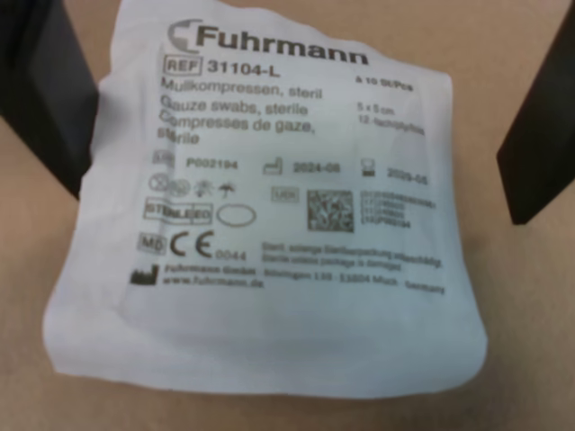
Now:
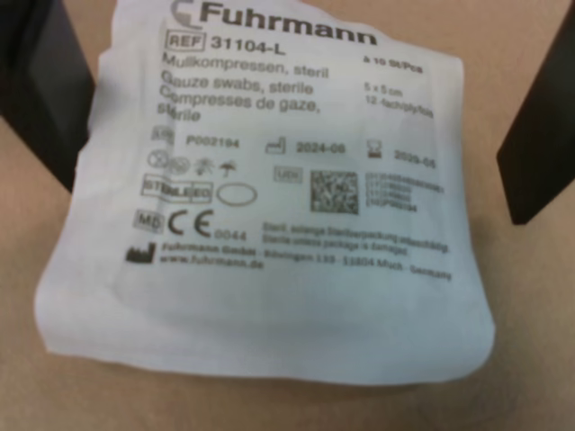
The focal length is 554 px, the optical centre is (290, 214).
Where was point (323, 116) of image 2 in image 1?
[318, 136]
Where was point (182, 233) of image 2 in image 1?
[184, 254]
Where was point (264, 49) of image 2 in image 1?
[259, 72]
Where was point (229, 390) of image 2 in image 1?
[230, 402]
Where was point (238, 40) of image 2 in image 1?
[234, 64]
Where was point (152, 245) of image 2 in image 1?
[155, 267]
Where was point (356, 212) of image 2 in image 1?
[352, 230]
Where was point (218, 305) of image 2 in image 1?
[218, 325]
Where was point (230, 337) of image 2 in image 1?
[231, 356]
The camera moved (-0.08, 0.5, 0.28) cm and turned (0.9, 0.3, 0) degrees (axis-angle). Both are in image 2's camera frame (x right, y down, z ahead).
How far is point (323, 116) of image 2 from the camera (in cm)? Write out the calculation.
Match in image 1: (318, 136)
Lens distortion: small
With the camera's turn undone = (318, 136) rotated by (-0.9, -0.3, 0) degrees = (315, 145)
Shift in y = 145 − 116 = 29 px
Pixels from centre = 145 − 214 = -69 px
Depth = (focal length × move down − pixels from centre × move ahead) / shift = (554 × 0.5 − (-69) × 0.28) / 29 = (277 − (-19.32)) / 29 = 296.32 / 29 = 10.2 cm
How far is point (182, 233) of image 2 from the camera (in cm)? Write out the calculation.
Match in image 1: (184, 254)
Lens distortion: small
With the camera's turn undone = (184, 254) rotated by (-0.9, -0.3, 0) degrees = (181, 263)
Shift in y = 263 − 233 = 30 px
Pixels from centre = 263 − 214 = 49 px
Depth = (focal length × move down − pixels from centre × move ahead) / shift = (554 × 0.5 − 49 × 0.28) / 30 = (277 − 13.72) / 30 = 263.28 / 30 = 8.8 cm
